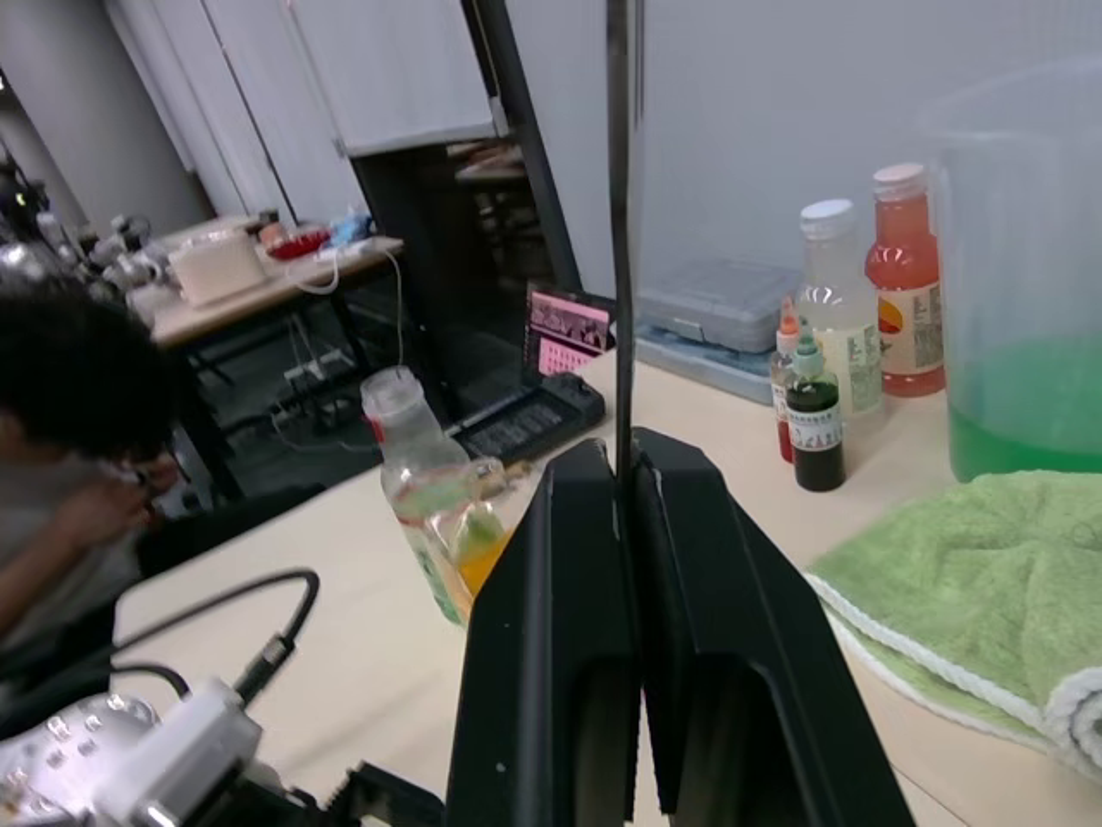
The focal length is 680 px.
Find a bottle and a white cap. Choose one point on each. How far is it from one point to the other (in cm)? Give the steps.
Bottle: pixel (901, 266), depth: about 56.1 cm
White cap: pixel (829, 219), depth: about 51.4 cm
Offset in the image plane: about 8.5 cm
Depth offset = 56.1 - 51.4 = 4.7 cm
Straight-line distance = sqrt(offset in the image plane^2 + depth offset^2) = sqrt(8.5^2 + 4.7^2) = 9.7 cm
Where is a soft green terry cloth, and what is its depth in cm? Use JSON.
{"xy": [966, 595], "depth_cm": 38.1}
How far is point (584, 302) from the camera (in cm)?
114.9
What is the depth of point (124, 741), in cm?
23.9
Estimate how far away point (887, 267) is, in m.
0.563
